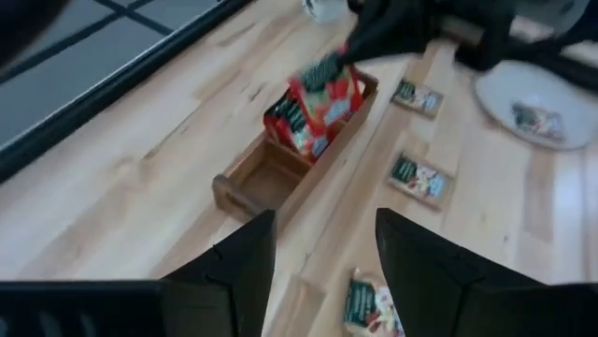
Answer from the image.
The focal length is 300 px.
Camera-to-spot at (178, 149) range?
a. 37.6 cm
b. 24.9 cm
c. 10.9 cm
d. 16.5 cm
a
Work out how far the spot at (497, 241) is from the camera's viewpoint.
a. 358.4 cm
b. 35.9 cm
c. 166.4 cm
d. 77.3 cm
b
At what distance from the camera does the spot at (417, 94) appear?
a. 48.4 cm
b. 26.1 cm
a
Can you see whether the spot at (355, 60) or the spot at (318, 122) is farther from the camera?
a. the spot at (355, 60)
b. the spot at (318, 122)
b
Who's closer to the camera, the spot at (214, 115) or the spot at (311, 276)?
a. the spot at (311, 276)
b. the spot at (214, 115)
a
